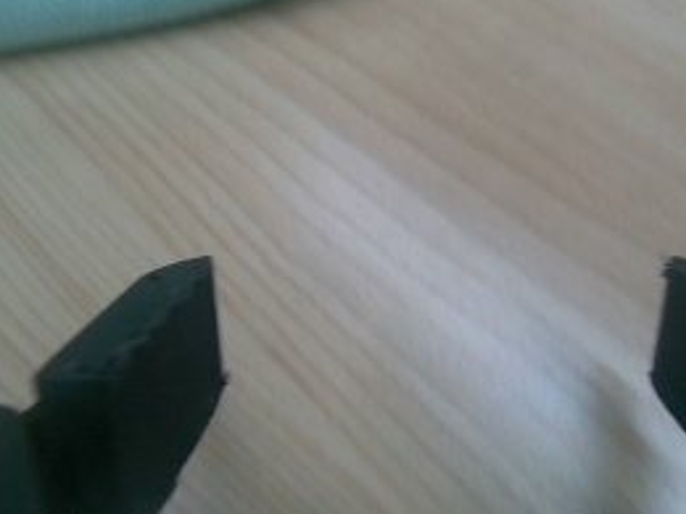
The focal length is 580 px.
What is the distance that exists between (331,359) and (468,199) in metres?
0.053

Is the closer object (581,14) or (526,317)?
(526,317)

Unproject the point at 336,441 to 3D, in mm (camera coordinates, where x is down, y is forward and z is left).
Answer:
(40, 125, 1)

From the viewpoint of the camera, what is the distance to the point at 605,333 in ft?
0.404

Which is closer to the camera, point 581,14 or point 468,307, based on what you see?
point 468,307

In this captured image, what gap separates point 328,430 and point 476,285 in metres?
0.047

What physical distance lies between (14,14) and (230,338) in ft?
0.439

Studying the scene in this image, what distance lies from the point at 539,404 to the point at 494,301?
0.025 meters

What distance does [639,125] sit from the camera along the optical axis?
0.478 feet

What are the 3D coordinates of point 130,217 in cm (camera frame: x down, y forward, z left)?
(-1.1, 16.4, 5.8)

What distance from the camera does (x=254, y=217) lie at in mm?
156

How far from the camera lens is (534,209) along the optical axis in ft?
0.461

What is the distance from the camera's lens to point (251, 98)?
17.6 cm

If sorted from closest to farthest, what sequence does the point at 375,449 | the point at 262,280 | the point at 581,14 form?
the point at 375,449
the point at 262,280
the point at 581,14

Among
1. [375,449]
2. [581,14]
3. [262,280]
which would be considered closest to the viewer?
[375,449]

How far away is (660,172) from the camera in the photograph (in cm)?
13.8

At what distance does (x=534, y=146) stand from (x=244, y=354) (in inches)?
3.61

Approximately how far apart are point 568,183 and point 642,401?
56 millimetres

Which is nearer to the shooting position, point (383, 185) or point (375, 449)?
point (375, 449)

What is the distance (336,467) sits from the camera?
12.2cm

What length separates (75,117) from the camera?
0.187 m

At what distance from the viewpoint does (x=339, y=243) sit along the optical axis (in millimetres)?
147

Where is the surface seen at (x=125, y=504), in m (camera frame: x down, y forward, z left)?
(0.029, 0.069, 0.025)
